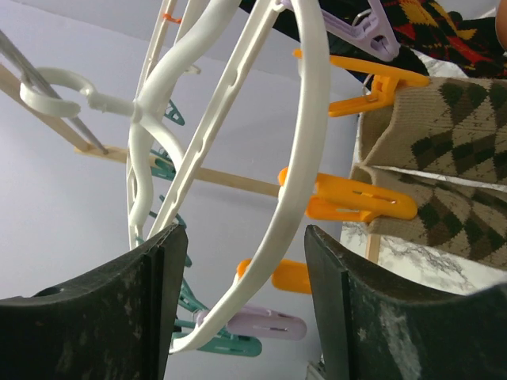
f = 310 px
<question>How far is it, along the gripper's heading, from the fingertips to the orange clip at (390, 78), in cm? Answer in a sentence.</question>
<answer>The orange clip at (390, 78) lies ahead of the gripper tips, along the gripper axis, by 11.3 cm.</answer>
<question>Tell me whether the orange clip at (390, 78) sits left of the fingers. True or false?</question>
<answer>False.</answer>
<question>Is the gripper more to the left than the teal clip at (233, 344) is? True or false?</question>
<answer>False.</answer>
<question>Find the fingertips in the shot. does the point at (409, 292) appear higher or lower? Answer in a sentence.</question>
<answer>In the shot, the point at (409, 292) appears lower than the fingertips.</answer>
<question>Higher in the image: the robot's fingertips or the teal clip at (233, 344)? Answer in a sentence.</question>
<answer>In the image, the robot's fingertips appear higher than the teal clip at (233, 344).</answer>
